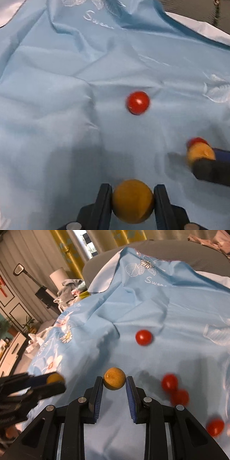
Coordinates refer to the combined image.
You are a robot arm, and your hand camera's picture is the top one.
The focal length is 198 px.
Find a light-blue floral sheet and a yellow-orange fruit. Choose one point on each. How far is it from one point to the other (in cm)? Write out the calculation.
Light-blue floral sheet: pixel (31, 98), depth ≈ 21.0 cm
Yellow-orange fruit: pixel (132, 201), depth ≈ 10.3 cm
Offset in the image plane ≈ 14.9 cm
Depth offset = 21.0 − 10.3 = 10.7 cm
Straight-line distance = √(offset in the image plane² + depth offset²) = √(14.9² + 10.7²) = 18.3 cm
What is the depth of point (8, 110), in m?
0.187
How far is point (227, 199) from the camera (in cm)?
22.5
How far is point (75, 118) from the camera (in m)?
0.193
